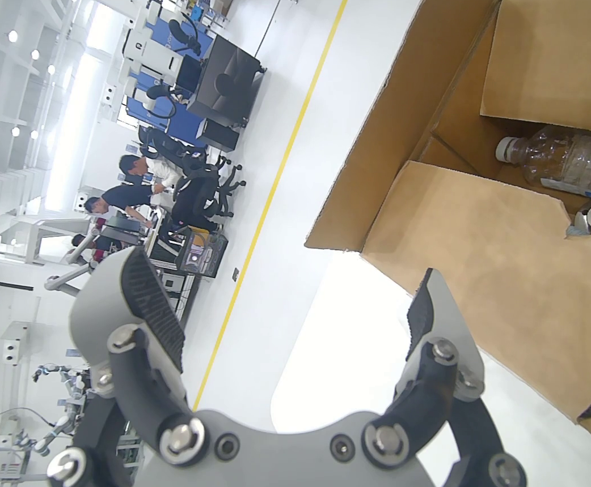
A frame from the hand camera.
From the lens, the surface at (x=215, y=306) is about 2.78 m away.
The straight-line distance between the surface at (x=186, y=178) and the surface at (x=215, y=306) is 1.36 m.
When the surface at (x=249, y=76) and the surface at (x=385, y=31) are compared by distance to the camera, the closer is the surface at (x=385, y=31).
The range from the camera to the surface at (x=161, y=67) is 3.16 m.
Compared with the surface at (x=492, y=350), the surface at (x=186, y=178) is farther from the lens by 2.56 m.
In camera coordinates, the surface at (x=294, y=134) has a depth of 2.29 m.
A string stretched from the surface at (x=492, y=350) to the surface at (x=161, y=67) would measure 4.06 m.
